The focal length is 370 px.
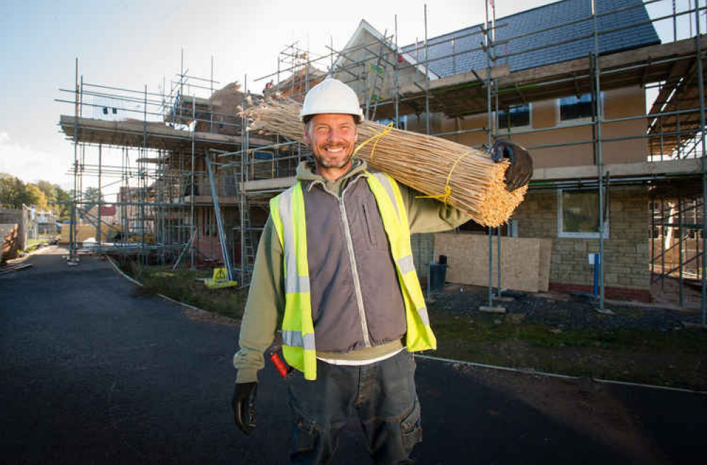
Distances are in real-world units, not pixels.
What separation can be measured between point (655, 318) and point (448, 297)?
13.3ft

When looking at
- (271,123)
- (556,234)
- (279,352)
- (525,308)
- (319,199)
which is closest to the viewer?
(319,199)

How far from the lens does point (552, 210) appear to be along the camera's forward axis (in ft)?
32.2

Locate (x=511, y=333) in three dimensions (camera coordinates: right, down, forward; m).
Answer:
(2.69, 1.71, 6.31)

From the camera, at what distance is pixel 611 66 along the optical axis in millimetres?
7797

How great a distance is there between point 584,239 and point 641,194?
1.55 m

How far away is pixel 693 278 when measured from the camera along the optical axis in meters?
11.8

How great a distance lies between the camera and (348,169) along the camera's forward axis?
6.36ft

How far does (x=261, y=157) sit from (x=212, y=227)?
4.42m

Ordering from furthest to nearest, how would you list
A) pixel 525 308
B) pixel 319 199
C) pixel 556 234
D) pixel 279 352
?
1. pixel 556 234
2. pixel 525 308
3. pixel 279 352
4. pixel 319 199

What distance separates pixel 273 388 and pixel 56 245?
101 feet

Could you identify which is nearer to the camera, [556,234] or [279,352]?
[279,352]

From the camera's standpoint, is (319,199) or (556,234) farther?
(556,234)

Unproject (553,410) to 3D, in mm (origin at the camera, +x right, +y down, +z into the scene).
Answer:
(1945, 1724, 3611)

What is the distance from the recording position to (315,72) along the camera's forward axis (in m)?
13.6

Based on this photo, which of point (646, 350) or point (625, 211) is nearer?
point (646, 350)

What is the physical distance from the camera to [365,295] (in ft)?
5.61

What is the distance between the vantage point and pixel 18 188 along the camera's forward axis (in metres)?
44.4

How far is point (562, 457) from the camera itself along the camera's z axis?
2904 millimetres

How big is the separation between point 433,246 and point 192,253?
9468 mm

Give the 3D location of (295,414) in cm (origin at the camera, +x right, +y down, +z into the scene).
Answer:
(-27, 84, 173)

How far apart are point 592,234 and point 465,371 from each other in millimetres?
6833

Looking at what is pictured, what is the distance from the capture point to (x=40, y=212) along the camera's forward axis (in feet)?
146
